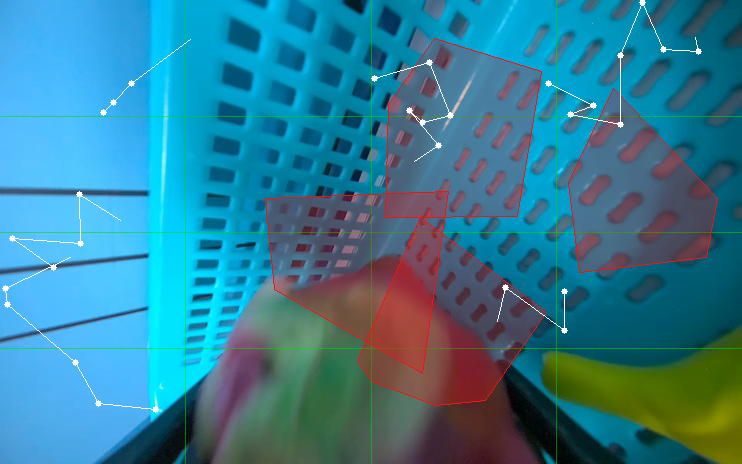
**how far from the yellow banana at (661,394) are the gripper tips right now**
Approximately 3.3 in.

